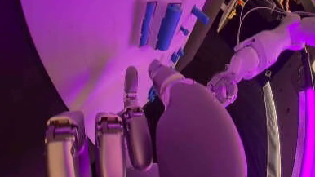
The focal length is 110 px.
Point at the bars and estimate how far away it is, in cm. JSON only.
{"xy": [168, 26], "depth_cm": 14.3}
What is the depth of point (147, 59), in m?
0.218
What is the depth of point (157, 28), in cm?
14.8
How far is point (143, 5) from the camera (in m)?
0.109
